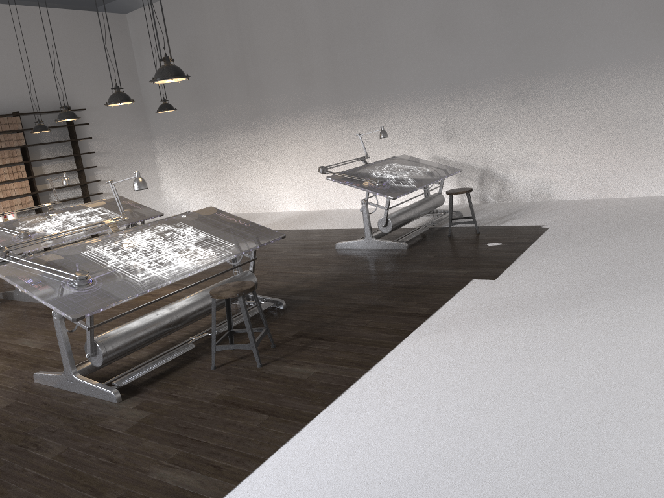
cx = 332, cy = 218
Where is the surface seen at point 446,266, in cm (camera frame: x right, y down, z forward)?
(111, 47, 559)

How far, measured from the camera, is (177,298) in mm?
5858

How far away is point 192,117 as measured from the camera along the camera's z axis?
38.1 ft

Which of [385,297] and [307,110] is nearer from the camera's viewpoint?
[385,297]

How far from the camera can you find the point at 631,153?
24.3 ft

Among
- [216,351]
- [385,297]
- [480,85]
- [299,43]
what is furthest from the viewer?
[299,43]

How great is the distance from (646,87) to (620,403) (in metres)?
5.63

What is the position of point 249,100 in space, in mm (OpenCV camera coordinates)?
(-1541, -2215, 10704)

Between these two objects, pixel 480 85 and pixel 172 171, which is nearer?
pixel 480 85

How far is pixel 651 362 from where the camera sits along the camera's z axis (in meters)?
3.16

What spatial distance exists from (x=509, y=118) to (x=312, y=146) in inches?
137

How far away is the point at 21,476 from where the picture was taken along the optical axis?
2.94 meters

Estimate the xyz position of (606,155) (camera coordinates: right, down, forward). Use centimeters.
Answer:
(363, -83, 758)

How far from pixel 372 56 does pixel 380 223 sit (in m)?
3.55

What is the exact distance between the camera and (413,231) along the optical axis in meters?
7.17

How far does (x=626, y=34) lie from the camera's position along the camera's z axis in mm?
7158

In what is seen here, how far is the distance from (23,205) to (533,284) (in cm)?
875

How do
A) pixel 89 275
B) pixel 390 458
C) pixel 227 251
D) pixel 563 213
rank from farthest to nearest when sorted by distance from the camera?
pixel 563 213, pixel 227 251, pixel 89 275, pixel 390 458

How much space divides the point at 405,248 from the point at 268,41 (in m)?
5.42

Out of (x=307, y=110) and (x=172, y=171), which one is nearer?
(x=307, y=110)

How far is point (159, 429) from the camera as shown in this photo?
10.5 ft

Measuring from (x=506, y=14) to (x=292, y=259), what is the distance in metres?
4.49

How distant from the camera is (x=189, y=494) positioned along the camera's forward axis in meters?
2.59
